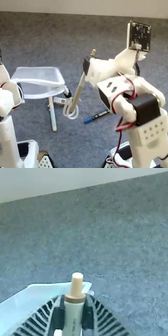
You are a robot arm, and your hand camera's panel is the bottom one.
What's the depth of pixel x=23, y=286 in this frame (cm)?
About 46.5 cm.
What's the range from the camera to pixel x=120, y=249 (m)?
About 0.413 m.
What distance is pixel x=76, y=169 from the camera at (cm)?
About 50.4 cm.
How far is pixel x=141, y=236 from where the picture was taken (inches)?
About 16.0 in.
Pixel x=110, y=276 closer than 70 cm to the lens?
Yes.
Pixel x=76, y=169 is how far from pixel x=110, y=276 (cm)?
About 26.4 cm.
